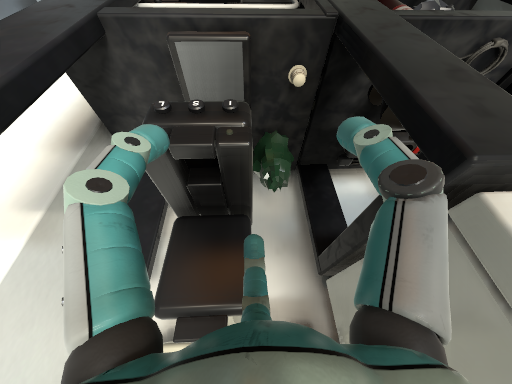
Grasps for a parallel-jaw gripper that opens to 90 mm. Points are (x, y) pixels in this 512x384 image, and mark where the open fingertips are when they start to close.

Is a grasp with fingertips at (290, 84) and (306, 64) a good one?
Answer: Yes

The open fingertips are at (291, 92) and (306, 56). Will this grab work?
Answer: Yes

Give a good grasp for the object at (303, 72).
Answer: [[288, 87], [309, 61]]

